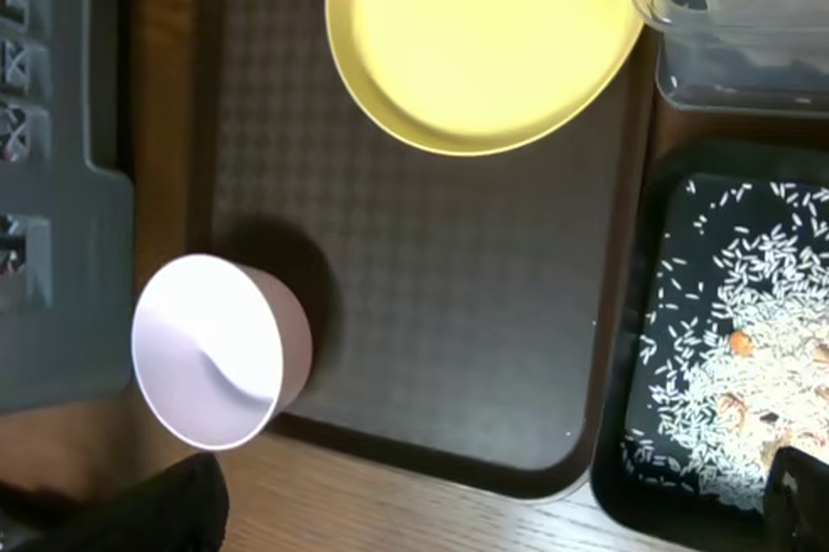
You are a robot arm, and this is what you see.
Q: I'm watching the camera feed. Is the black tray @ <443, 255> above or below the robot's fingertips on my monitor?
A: above
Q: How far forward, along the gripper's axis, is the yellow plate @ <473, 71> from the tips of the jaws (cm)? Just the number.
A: 26.2
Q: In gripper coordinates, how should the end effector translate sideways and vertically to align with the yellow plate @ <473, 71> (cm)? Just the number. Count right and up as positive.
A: -0.8, 5.9
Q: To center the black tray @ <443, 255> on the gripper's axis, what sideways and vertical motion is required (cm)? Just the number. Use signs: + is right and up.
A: -2.6, -4.1
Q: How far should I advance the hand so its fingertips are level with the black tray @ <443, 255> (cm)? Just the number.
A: 23.3
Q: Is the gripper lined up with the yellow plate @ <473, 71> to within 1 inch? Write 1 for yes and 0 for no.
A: 0
